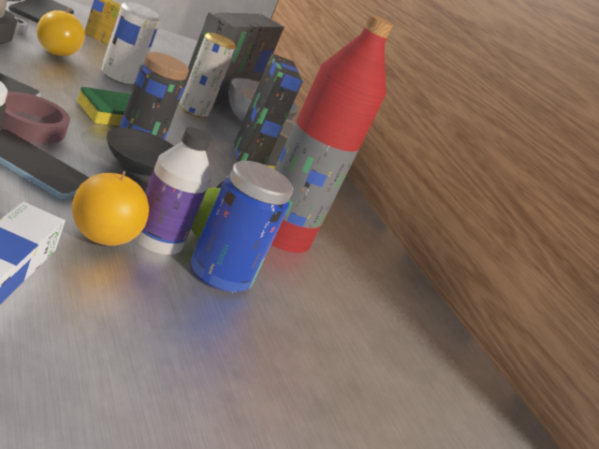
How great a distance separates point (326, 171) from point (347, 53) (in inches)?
5.72

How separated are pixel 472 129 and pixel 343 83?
0.26 meters

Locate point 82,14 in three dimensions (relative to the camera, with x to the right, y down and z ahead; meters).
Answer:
(-0.429, -0.416, 1.523)

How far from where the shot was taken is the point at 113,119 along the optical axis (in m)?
1.11

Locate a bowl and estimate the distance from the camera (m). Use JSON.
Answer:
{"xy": [137, 149], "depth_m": 1.066}

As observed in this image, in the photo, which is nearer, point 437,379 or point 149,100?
point 437,379

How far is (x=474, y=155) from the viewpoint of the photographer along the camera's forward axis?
42.26 inches

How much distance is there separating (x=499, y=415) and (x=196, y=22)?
3404 mm

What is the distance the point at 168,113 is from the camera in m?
1.08

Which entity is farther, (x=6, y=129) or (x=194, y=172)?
(x=6, y=129)

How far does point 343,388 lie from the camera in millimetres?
790

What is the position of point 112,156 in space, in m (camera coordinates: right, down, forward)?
(-0.251, -0.091, 1.032)

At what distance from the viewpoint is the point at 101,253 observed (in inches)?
32.31

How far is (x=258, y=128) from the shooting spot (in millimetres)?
1151

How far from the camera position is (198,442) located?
637 millimetres

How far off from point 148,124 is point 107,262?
12.52 inches

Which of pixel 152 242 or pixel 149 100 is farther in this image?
pixel 149 100

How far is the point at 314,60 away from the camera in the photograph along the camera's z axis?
60.47 inches
